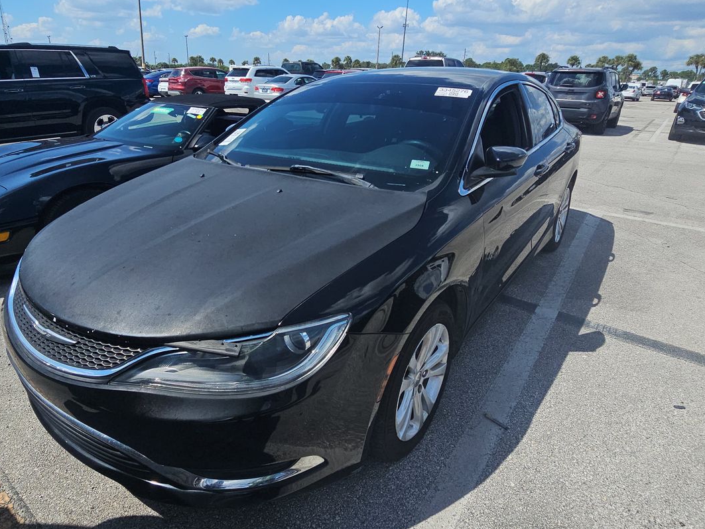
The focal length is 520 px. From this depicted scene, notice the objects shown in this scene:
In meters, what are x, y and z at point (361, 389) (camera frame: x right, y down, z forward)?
(0.03, 0.44, 1.86)

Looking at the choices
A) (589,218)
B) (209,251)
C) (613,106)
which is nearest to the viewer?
(209,251)

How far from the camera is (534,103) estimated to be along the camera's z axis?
13.8 ft

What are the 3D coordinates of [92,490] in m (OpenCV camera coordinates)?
(-1.07, 0.93, 2.09)

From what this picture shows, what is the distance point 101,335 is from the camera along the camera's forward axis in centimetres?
168

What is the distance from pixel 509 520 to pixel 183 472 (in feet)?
4.27

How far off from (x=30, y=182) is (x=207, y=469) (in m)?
3.02

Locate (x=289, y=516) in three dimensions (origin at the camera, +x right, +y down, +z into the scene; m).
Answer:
(-0.25, 0.99, 2.07)

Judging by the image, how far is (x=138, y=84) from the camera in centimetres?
920

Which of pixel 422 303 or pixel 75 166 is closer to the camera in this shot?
pixel 422 303

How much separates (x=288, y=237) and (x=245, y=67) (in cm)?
2457

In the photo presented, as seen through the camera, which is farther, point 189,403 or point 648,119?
point 648,119

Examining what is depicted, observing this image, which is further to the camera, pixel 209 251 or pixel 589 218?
pixel 589 218

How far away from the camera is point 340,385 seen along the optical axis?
178 cm

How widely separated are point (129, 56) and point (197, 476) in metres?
9.65

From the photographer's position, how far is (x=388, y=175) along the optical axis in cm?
268

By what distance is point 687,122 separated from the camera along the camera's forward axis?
523 inches

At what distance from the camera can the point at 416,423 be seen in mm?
2408

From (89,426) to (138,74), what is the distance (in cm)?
904

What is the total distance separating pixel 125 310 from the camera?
1.72 m

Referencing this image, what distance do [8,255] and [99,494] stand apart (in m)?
2.29

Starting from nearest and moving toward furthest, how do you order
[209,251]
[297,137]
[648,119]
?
1. [209,251]
2. [297,137]
3. [648,119]

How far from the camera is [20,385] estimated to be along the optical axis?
2.73m
